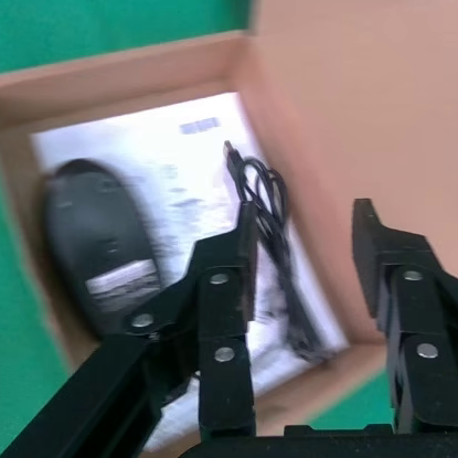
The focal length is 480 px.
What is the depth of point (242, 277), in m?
0.117
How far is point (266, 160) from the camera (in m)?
0.352
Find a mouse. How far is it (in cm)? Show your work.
Position in the image: (99, 244)
Edges: (55, 261), (146, 228)
Size in pixels = √((146 - 55)² + (261 - 228)²) = 97 px
True size ≈ 5.5 cm
Distance = focal length · true size / size in pixels = 480 · 5.5 / 97 = 27.2 cm
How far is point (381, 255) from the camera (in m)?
0.125
